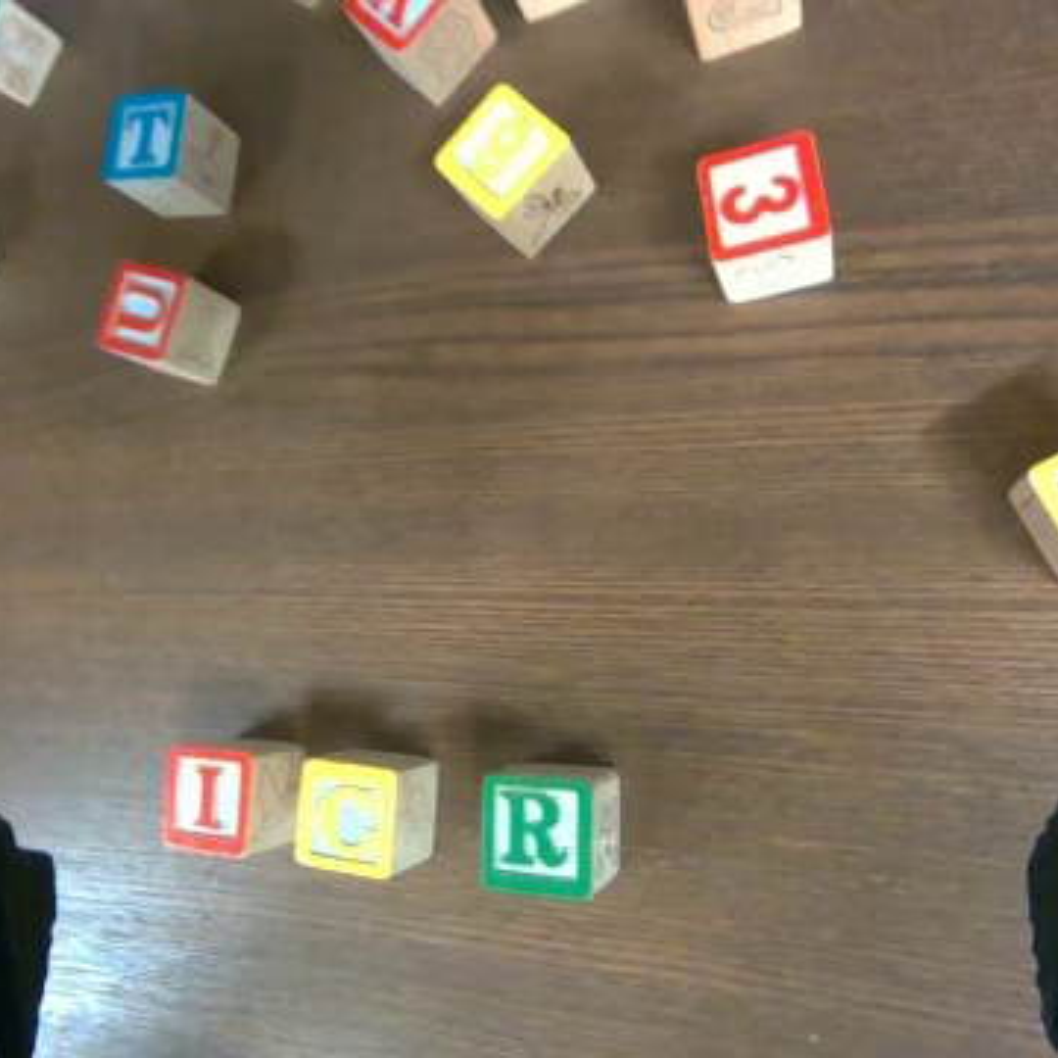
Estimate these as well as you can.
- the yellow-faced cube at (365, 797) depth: 267 mm
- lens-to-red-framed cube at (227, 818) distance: 282 mm
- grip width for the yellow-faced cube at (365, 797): 38 mm
